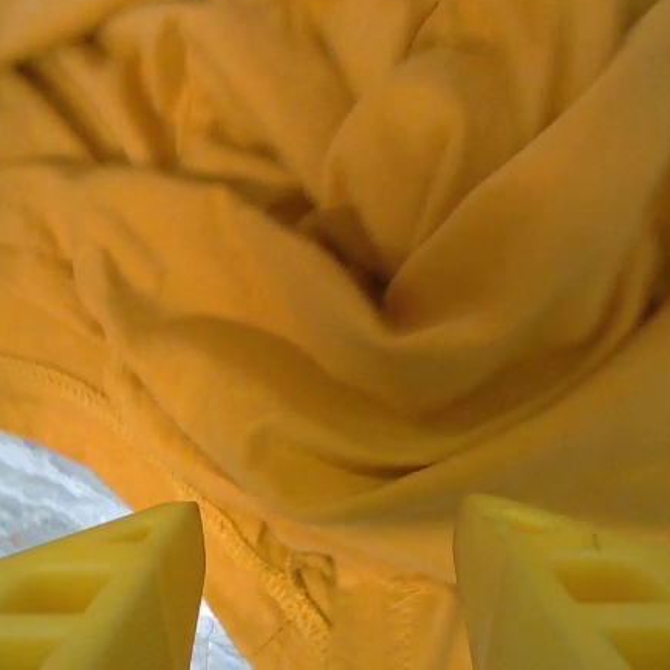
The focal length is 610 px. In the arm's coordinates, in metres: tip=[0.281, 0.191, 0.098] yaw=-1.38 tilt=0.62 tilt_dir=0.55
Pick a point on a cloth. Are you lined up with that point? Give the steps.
Cloth: pixel (331, 232)
Going straight down, the gripper lands at: (369, 487)
Gap right in the image: about -0.010 m
Gap up in the image: about 0.059 m
Image right, in the arm's axes = (cos(yaw), sin(yaw)) = (cos(-1.38), sin(-1.38)) = (0.190, -0.982)
Image up, in the arm's axes = (-sin(yaw), cos(yaw)) = (0.982, 0.190)
Move = gap right * image right + gap up * image up = -0.010 * (0.190, -0.982) + 0.059 * (0.982, 0.190) = (0.056, 0.021) m
Target = tip + move = (0.281, 0.191) + (0.056, 0.021) = (0.337, 0.212) m
Length of the move = sqrt(0.056^2 + 0.021^2) = 0.060 m
Lined up (within 0.02 m)? 0.060 >= 0.02, so no
